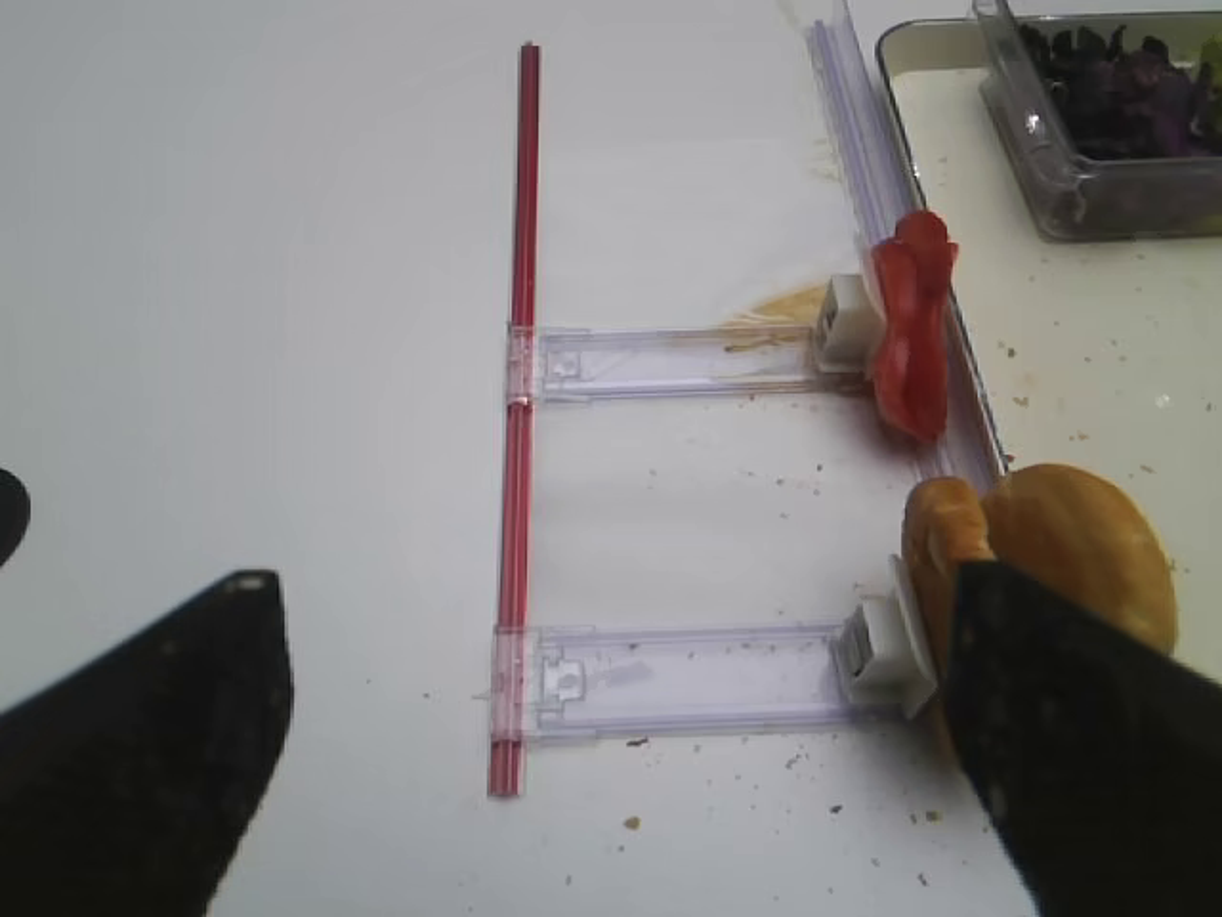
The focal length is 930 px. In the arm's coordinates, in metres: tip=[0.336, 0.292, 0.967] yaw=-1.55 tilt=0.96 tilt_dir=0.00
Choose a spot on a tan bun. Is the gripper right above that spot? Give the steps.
Tan bun: pixel (1066, 526)
Going straight down, the gripper lands at: (596, 876)
Offset right in the picture ≈ 0.134 m
Offset up in the picture ≈ 0.077 m
Picture right, in the arm's axes = (cos(yaw), sin(yaw)) = (cos(-1.55), sin(-1.55)) = (0.021, -1.000)
Picture up, in the arm's axes = (-sin(yaw), cos(yaw)) = (1.000, 0.021)
Move = offset right × picture right + offset up × picture up = 0.134 × (0.021, -1.000) + 0.077 × (1.000, 0.021) = (0.080, -0.132) m
Goal = tip + move = (0.336, 0.292) + (0.080, -0.132) = (0.416, 0.160) m
Distance to move = √(0.080² + (-0.132)²) = 0.154 m
Lined up (within 0.02 m)? 0.154 ≥ 0.02, so no
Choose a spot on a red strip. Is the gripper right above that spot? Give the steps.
Red strip: pixel (520, 421)
Going straight down, the gripper lands at: (596, 876)
Offset right in the picture ≈ -0.031 m
Offset up in the picture ≈ 0.172 m
Picture right, in the arm's axes = (cos(yaw), sin(yaw)) = (cos(-1.55), sin(-1.55)) = (0.021, -1.000)
Picture up, in the arm's axes = (-sin(yaw), cos(yaw)) = (1.000, 0.021)
Move = offset right × picture right + offset up × picture up = -0.031 × (0.021, -1.000) + 0.172 × (1.000, 0.021) = (0.171, 0.035) m
Goal = tip + move = (0.336, 0.292) + (0.171, 0.035) = (0.507, 0.327) m
Distance to move = √(0.171² + 0.035²) = 0.175 m
Lined up (within 0.02 m)? 0.175 ≥ 0.02, so no
